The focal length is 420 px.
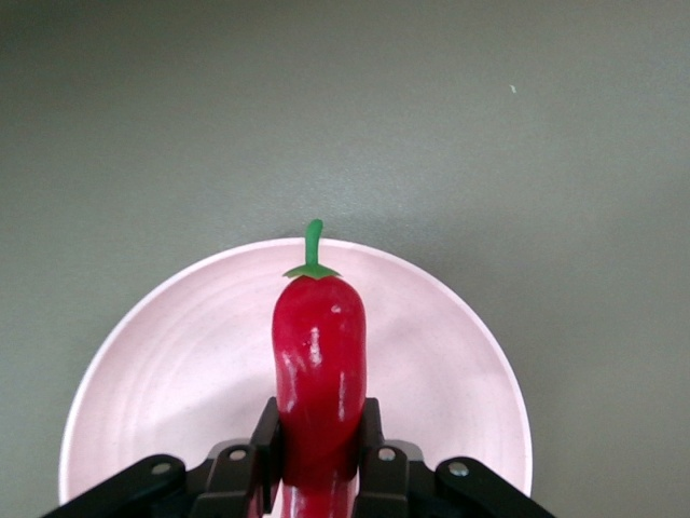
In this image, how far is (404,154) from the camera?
0.663 ft

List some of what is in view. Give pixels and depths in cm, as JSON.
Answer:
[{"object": "pale pink plate", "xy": [162, 378], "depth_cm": 18.6}, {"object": "red chili pepper", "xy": [319, 356], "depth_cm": 12.7}]

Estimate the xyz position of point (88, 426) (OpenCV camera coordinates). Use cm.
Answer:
(-10.9, 6.9, 17.4)

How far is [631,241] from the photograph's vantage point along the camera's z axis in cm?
20.9

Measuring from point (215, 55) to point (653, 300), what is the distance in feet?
0.814

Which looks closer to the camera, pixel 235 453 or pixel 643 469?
pixel 235 453

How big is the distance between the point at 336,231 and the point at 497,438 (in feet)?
0.397

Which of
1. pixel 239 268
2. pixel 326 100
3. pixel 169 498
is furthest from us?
pixel 326 100

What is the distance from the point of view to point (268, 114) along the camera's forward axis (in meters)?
0.199

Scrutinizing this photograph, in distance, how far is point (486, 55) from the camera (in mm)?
205

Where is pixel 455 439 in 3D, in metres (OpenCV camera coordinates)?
(0.050, 0.082, 0.195)

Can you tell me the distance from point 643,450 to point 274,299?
0.199 metres

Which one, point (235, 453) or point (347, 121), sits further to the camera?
point (347, 121)

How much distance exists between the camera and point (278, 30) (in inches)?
7.84

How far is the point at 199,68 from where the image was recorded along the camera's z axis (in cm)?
19.7

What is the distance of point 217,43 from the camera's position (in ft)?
0.648

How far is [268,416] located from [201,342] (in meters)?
0.060

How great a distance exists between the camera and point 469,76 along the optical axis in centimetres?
20.4
